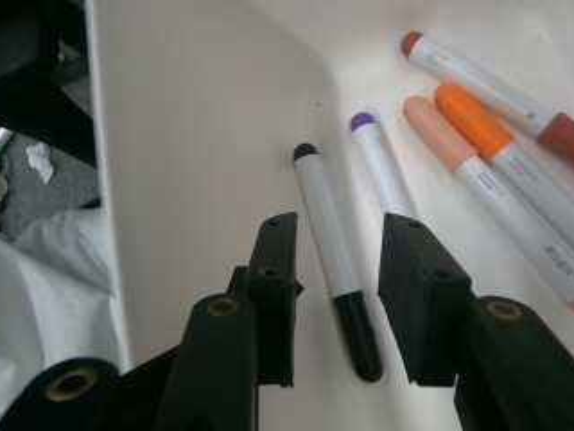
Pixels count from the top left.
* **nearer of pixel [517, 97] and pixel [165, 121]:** pixel [165, 121]
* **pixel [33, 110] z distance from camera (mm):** 393
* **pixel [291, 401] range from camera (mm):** 173
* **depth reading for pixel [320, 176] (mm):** 206
